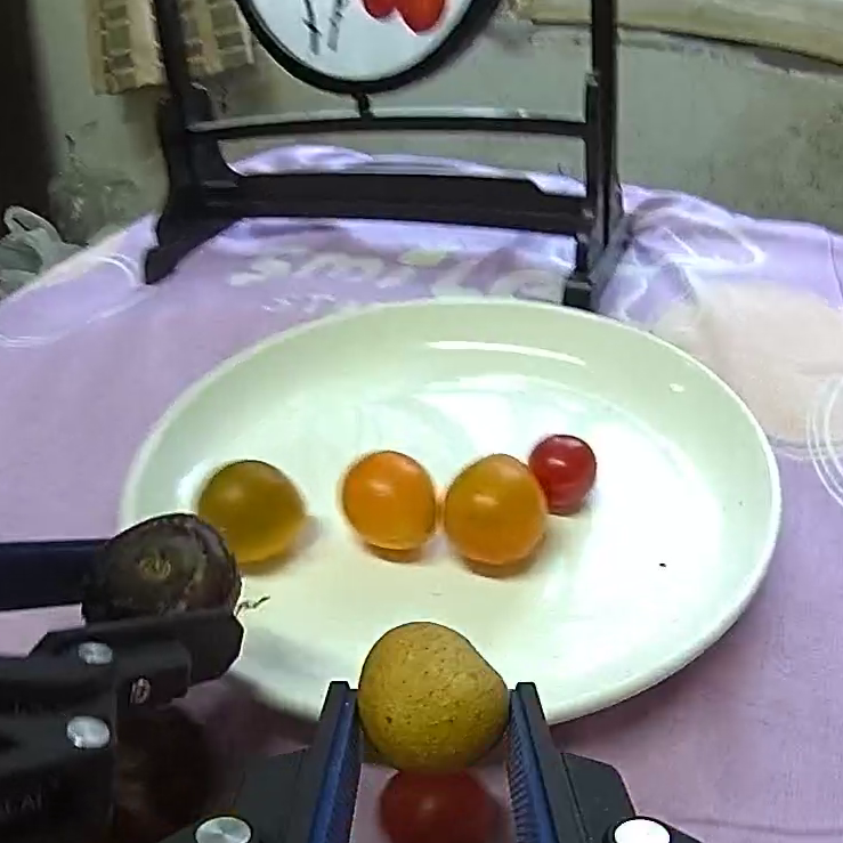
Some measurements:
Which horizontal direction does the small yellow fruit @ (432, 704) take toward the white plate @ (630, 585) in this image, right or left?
right
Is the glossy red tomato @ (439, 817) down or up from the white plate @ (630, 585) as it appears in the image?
down
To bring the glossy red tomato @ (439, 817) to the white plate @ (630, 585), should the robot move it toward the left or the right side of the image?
right
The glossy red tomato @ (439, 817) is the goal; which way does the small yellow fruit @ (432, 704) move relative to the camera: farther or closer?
farther
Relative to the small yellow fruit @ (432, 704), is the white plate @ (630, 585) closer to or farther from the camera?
farther
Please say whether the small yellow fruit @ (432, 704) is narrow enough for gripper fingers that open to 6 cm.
yes
